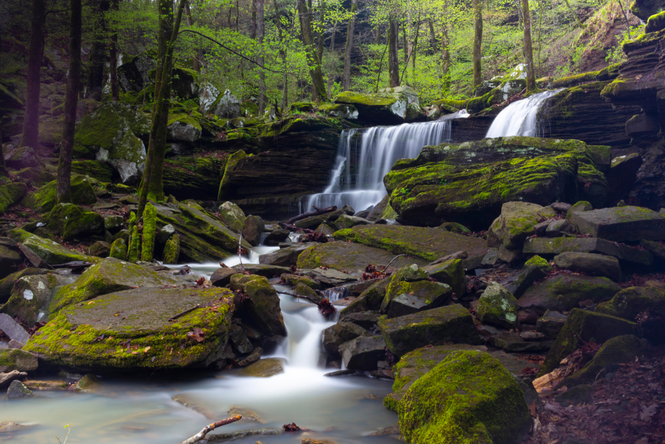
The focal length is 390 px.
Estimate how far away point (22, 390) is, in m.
4.10
